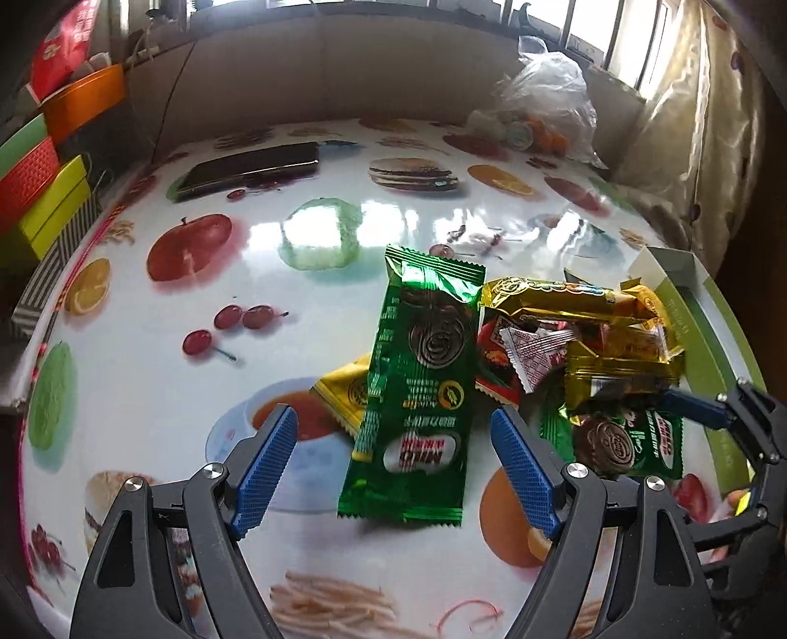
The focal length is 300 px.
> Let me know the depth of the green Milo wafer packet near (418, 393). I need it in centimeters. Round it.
12
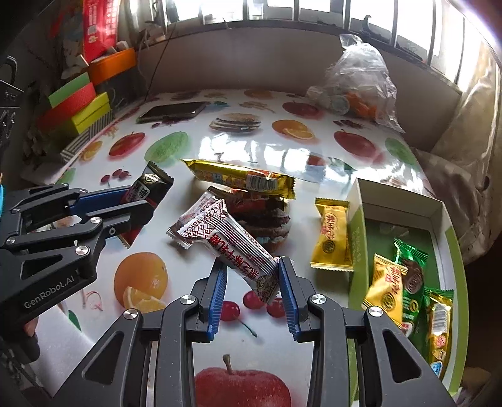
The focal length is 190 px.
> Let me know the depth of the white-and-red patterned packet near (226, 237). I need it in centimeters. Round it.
10
